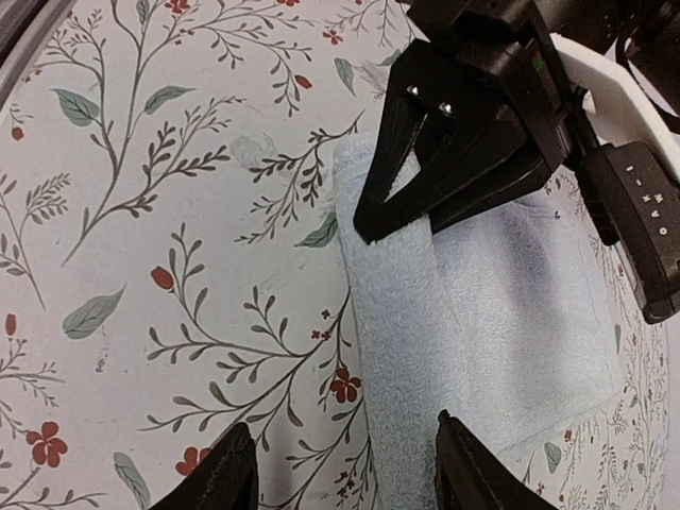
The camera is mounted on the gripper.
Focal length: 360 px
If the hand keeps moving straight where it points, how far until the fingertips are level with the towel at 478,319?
About 83 millimeters
